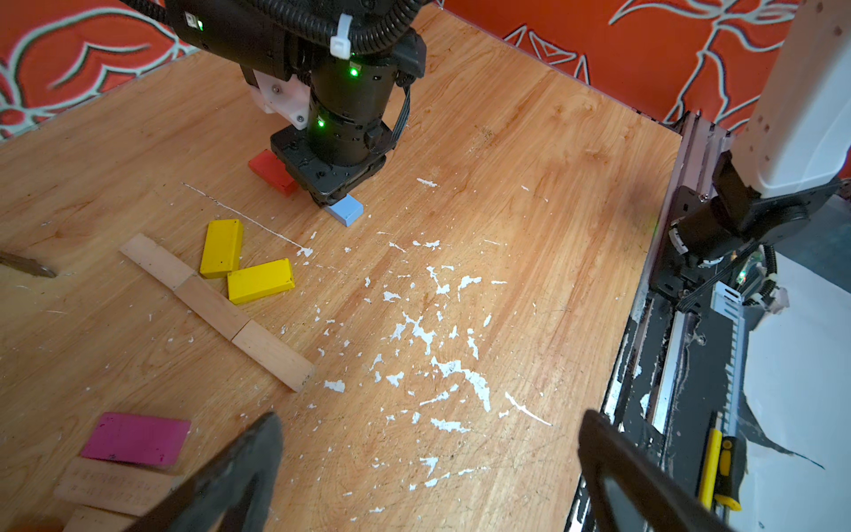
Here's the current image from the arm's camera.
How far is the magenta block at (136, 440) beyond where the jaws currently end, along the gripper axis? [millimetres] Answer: 84 millimetres.
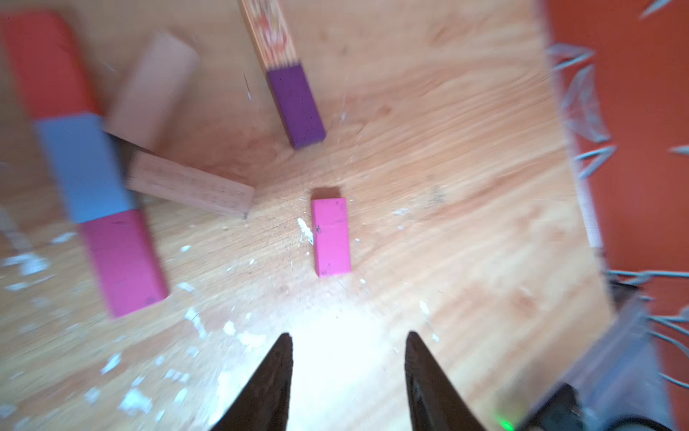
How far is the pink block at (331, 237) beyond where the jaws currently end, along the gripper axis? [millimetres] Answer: 116 millimetres.
